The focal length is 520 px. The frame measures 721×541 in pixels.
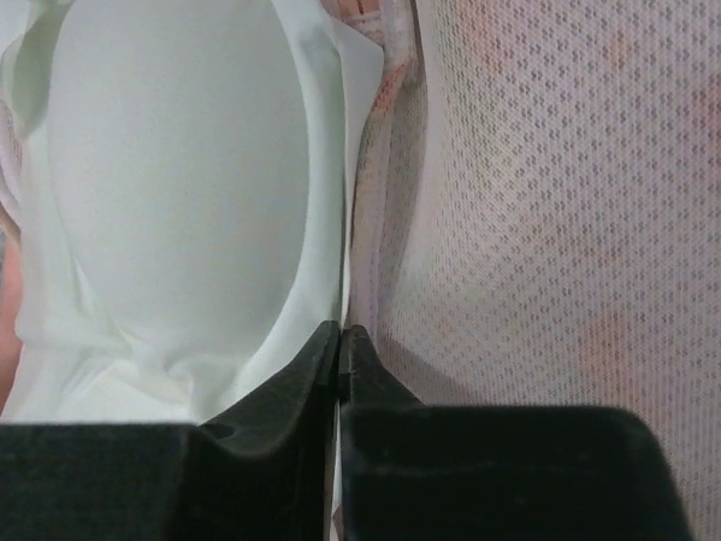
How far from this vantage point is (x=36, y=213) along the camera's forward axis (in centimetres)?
19.3

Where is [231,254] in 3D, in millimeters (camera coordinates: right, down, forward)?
(-37, -4, 150)

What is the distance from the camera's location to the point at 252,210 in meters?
0.145

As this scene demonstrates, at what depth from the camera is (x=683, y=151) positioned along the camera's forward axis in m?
0.101

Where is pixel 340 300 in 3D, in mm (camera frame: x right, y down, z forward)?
(-6, 8, 145)

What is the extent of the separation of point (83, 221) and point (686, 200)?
0.166m

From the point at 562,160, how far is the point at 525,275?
26mm

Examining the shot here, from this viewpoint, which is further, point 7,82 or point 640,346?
point 7,82

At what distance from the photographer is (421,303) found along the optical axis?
135 mm

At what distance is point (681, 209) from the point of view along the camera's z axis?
0.339ft

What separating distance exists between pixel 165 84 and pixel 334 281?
0.234 ft

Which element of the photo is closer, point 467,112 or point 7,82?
point 467,112

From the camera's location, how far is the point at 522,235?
116 mm

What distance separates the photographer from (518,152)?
0.113m

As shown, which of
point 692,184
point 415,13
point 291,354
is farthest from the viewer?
point 291,354

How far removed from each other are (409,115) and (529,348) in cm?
6.5

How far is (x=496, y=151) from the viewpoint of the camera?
0.116 meters

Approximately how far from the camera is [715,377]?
0.109m

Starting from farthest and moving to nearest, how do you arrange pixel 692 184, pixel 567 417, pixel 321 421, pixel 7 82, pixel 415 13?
pixel 7 82, pixel 415 13, pixel 692 184, pixel 321 421, pixel 567 417

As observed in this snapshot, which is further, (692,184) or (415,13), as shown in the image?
(415,13)

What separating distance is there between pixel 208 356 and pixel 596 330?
113mm

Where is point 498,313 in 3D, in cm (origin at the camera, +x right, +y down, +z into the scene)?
(3.3, 1.0, 12.4)

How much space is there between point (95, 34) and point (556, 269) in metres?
0.144
